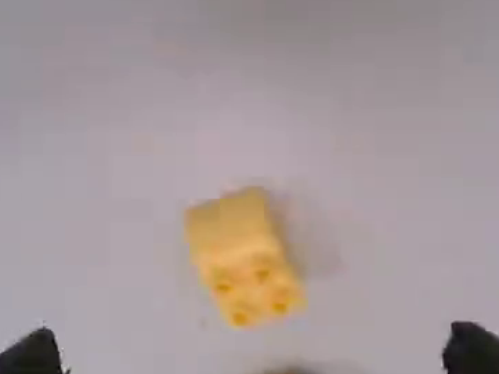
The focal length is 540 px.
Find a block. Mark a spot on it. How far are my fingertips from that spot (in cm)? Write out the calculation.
Where the fingertips would meet: pixel (256, 355), depth ~ 9.5 cm
Block: pixel (245, 258), depth ~ 20.0 cm
Ahead = object depth - fingertip depth = 20.0 - 9.5 = 10.5 cm
Right of the fingertips ~ -0.4 cm
Down from the fingertips ~ 0.2 cm
Straight-line distance = sqrt(ahead**2 + right**2 + down**2) = sqrt(10.5**2 + (-0.4)**2 + 0.2**2) = 10.5 cm
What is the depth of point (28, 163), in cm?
20.8
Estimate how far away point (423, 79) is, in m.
0.19
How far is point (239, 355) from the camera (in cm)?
24.7
